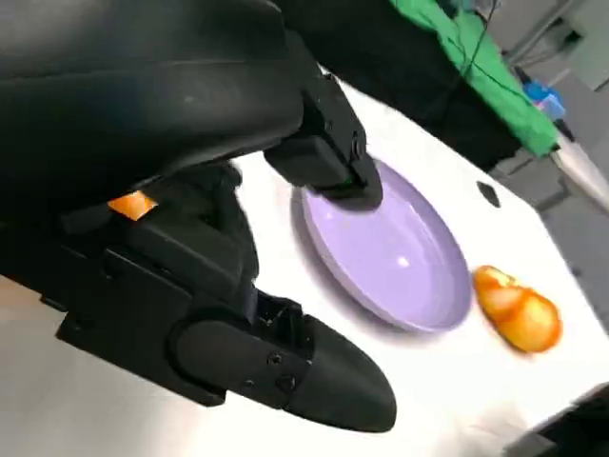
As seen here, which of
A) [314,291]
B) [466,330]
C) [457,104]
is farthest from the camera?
[457,104]

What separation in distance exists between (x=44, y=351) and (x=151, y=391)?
0.168 feet

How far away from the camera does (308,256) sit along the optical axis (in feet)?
0.999

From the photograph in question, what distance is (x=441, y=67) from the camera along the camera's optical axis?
807 millimetres

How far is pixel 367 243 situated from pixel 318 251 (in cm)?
6.0

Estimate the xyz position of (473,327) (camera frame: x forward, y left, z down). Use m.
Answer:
(0.385, -0.169, 0.101)

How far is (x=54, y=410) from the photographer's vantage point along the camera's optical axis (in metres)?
0.157

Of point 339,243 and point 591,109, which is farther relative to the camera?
point 591,109

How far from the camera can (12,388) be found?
15.4 cm

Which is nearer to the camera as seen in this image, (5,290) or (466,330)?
(5,290)

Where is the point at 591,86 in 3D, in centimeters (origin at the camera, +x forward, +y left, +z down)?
(117.5, -89.4, -45.8)

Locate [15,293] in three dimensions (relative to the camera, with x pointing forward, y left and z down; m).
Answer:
(0.174, 0.138, 0.030)

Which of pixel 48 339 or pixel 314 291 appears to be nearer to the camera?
pixel 48 339

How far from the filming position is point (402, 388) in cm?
27.9

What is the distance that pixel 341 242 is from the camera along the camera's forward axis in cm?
32.9

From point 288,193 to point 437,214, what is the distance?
176mm

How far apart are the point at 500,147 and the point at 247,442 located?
98.9cm

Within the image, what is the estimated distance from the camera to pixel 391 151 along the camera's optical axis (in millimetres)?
526

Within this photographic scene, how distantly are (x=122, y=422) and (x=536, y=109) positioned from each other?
1.113m

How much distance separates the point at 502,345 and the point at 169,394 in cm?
35.1

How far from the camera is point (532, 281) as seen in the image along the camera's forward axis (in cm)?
55.8

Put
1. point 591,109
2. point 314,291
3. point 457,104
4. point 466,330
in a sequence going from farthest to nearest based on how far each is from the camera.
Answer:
point 591,109 > point 457,104 > point 466,330 > point 314,291

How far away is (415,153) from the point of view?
22.68 inches
